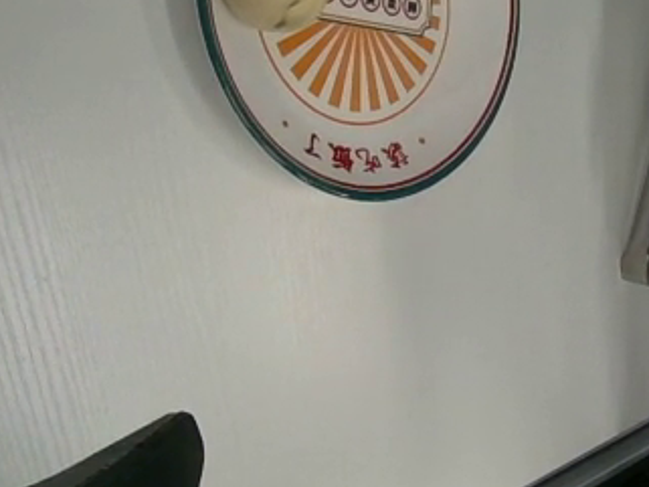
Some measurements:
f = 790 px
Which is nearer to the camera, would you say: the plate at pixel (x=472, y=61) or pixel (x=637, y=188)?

The plate at pixel (x=472, y=61).

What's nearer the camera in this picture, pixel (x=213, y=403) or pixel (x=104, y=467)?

Pixel (x=104, y=467).

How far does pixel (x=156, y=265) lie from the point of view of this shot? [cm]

39.0 cm.

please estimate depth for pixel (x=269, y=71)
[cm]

40.2 cm.

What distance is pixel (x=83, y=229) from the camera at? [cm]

36.9 cm.

